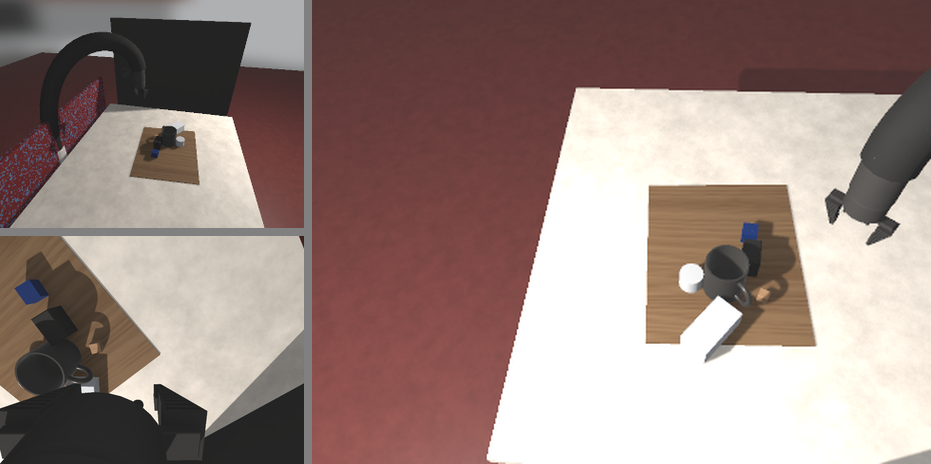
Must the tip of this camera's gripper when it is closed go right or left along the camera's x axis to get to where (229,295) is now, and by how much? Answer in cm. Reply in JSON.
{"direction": "right", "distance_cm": 16.9}

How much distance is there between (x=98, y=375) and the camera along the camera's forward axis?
16.02 inches

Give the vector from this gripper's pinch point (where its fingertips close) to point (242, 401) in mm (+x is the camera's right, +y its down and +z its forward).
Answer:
(229, 87, 294)

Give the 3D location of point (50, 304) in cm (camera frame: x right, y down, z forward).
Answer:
(-18.7, -8.4, 35.8)

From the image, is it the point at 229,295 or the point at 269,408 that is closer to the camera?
the point at 229,295

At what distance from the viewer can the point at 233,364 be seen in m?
0.41

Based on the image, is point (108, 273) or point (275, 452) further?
point (275, 452)

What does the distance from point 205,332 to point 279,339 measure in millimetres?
151

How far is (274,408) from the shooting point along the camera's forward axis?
61.7cm

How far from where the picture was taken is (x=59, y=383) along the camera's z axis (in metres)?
0.36

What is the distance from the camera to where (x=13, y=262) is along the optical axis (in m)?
0.33

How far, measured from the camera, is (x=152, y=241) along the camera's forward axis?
0.33 meters

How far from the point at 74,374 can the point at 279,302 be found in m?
0.43

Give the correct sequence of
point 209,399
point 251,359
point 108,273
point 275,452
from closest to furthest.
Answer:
point 108,273 → point 251,359 → point 209,399 → point 275,452

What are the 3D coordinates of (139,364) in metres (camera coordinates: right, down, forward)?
(-0.025, 0.030, 0.400)

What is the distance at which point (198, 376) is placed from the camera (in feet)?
1.36

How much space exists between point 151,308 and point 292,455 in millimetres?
503

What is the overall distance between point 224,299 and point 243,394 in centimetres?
21.6

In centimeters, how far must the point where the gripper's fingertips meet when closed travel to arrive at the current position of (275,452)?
56.5

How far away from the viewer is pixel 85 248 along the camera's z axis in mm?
330

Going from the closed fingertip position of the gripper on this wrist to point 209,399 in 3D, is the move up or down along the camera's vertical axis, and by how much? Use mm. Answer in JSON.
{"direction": "down", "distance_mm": 82}

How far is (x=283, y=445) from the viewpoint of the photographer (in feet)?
1.69

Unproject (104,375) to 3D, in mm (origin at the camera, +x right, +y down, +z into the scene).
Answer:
(-100, 54, 407)

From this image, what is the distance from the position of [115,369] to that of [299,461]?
0.49m

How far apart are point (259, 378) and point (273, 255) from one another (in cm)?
24.0

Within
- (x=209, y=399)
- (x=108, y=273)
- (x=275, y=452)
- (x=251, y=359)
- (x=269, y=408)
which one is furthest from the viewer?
(x=269, y=408)
